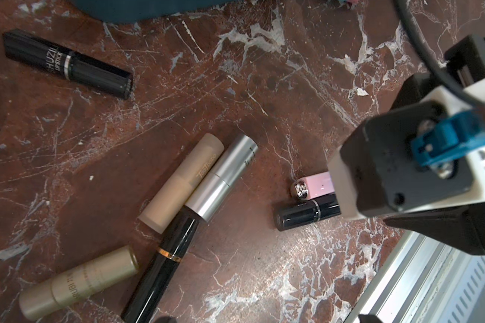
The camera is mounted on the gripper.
Input: Find the true width of the silver tube at (224,178). Round it.
Output: 0.02m
Input: How wide does the hand have to open to take the gold tube at (78,284)? Round it.
Output: 0.02m
Input: how far the beige tube at (181,193) from the silver tube at (224,178)
Round it.
Output: 0.03m
Input: Check the length of the silver tube at (224,178). Round it.
Output: 0.07m
